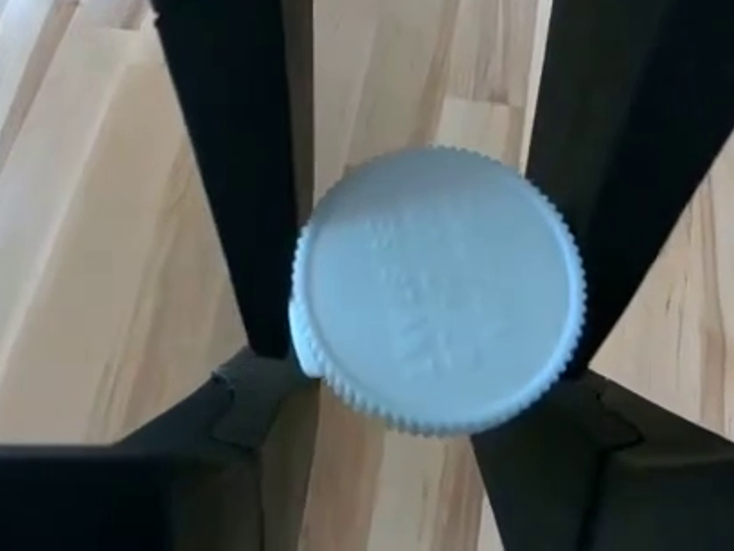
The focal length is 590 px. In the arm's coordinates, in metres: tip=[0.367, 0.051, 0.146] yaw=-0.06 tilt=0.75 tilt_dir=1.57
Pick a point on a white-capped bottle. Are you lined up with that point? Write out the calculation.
White-capped bottle: pixel (438, 290)
Where the gripper would land if lowered straight down: (399, 333)
Offset right in the picture ≈ 0.002 m
Offset up in the picture ≈ -0.007 m, ignoring height (the point only appears above the landing spot because of the viewpoint)
Picture right, in the arm's axes = (cos(yaw), sin(yaw)) = (cos(-0.06), sin(-0.06)) = (0.998, -0.060)
Picture up, in the arm's axes = (-sin(yaw), cos(yaw)) = (0.060, 0.998)
Move = offset right · picture right + offset up · picture up = 0.002 · (0.998, -0.060) + (-0.007) · (0.060, 0.998) = (0.002, -0.007) m
Goal = tip + move = (0.367, 0.051) + (0.002, -0.007) = (0.369, 0.044) m
Length of the move = √(0.002² + (-0.007)²) = 0.007 m
Lined up (within 0.02 m)? 0.007 < 0.02, so yes
